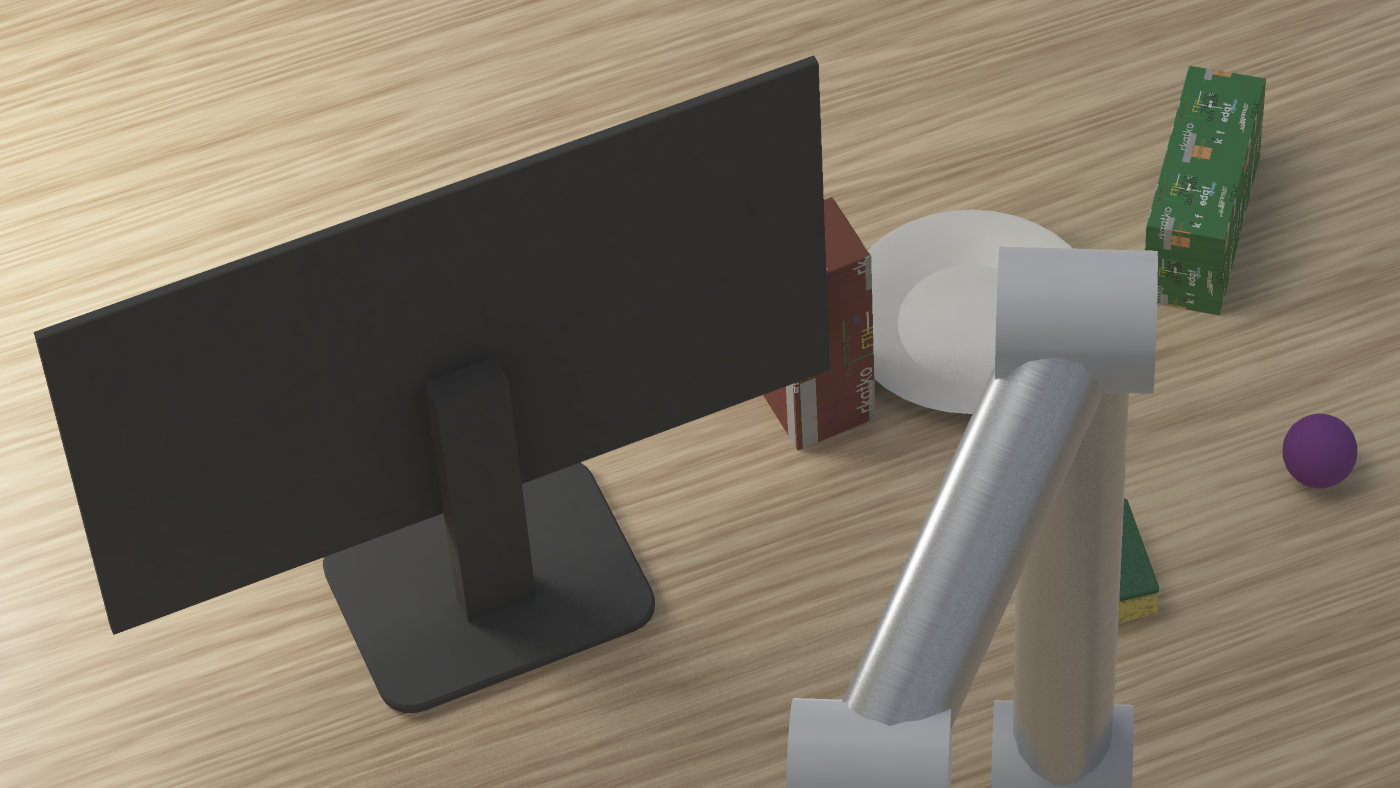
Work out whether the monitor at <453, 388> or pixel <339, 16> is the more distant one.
pixel <339, 16>
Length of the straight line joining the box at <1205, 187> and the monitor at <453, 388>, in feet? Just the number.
2.2
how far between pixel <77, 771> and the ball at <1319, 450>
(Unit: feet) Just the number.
3.1
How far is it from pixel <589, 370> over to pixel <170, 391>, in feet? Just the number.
1.1
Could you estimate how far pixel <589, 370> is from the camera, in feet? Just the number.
11.1
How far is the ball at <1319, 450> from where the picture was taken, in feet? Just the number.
11.6
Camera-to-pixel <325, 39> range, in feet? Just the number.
12.8
